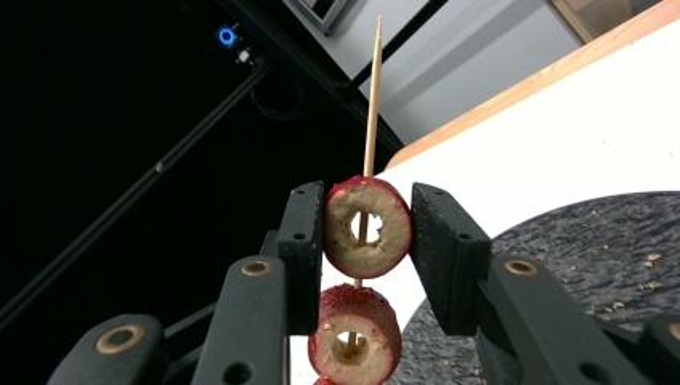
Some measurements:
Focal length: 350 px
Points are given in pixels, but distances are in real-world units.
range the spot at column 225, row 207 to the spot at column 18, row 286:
60 cm
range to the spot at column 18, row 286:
95 cm
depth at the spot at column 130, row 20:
124 cm
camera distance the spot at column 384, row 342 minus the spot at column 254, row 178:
-124 cm
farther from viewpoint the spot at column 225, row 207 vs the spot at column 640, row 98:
the spot at column 225, row 207
